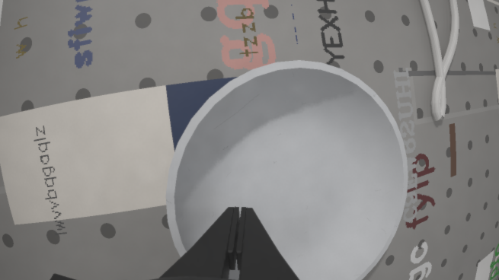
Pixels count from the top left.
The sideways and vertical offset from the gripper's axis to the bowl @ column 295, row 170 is 23 millimeters to the right and 7 millimeters up.
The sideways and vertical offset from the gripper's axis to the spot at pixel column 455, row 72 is 143 millimeters to the right and 45 millimeters up.
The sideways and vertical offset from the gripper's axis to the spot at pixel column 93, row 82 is 63 millimeters to the left and 53 millimeters up.
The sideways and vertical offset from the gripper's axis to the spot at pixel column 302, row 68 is 24 millimeters to the right and 54 millimeters up.
